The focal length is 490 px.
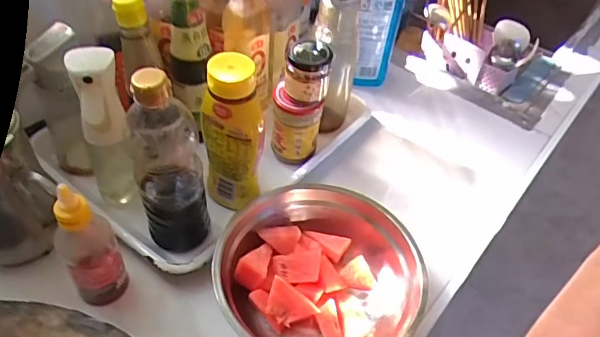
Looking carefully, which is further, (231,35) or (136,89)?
(231,35)

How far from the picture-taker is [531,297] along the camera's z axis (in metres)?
1.34

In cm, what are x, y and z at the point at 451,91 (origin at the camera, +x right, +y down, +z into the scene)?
(27.1, -13.8, 87.5)

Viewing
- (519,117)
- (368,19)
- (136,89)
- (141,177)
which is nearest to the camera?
(136,89)

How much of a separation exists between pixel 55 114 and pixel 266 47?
301mm

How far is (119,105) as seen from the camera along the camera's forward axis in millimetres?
560

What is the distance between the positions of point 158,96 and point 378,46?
44.0 centimetres

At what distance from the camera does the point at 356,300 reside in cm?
58.5

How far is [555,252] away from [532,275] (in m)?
0.12

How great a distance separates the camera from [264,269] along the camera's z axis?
1.820 feet

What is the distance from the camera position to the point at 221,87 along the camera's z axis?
20.61 inches

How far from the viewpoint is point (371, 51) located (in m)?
0.80

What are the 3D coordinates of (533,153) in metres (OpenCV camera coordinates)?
(0.366, -0.024, 0.768)

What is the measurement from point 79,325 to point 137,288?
128mm

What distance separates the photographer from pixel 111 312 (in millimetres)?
562

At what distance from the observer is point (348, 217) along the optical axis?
628mm

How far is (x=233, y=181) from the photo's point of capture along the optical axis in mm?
625

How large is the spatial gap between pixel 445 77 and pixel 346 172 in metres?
0.32

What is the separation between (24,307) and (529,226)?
1735mm

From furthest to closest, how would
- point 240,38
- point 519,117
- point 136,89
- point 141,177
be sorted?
point 519,117 > point 240,38 > point 141,177 > point 136,89

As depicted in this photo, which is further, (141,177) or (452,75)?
(452,75)

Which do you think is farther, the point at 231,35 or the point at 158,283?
the point at 231,35

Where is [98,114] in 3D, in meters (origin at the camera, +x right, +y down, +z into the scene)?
(-0.220, -0.060, 0.535)
